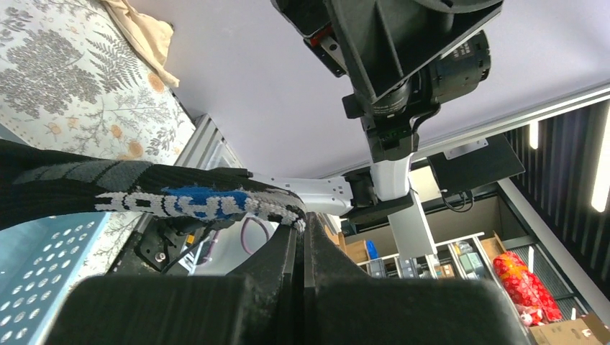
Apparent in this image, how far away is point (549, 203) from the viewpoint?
3.683 m

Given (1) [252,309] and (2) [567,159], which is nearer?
(1) [252,309]

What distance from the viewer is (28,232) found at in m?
0.314

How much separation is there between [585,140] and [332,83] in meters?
3.235

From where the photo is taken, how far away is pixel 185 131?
64.3 cm

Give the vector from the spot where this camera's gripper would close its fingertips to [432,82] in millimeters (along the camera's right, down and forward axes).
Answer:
(119, -106, 136)

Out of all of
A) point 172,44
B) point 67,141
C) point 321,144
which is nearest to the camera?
point 67,141

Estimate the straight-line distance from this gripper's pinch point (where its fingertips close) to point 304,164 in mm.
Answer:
710

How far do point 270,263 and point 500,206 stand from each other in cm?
487.9

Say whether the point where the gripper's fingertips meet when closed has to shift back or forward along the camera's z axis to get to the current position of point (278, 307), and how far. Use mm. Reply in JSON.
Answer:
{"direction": "back", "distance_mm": 103}

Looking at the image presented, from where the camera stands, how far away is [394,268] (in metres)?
4.128

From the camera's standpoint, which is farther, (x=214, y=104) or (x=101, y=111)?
(x=214, y=104)

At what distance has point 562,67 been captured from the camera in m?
0.673

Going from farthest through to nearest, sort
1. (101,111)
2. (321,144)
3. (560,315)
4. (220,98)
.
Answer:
(560,315) → (321,144) → (220,98) → (101,111)

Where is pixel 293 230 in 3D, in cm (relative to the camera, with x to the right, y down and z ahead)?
(-0.5, 2.0, 11.1)

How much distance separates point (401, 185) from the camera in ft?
1.664

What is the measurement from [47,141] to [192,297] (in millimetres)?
452

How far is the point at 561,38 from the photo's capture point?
635 millimetres

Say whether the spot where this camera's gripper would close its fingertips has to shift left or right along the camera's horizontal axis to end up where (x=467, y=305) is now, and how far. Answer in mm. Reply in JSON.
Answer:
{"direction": "right", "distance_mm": 19}

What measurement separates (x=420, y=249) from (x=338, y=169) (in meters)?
0.377

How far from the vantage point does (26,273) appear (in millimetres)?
288

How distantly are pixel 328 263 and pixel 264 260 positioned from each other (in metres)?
0.018

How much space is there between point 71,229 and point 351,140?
630mm

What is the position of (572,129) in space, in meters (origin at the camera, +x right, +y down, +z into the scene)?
(2.512, -0.443, 2.880)

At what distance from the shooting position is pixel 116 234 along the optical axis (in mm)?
413

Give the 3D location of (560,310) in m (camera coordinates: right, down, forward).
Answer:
(2.769, 1.468, 3.339)

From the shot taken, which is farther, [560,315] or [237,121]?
[560,315]
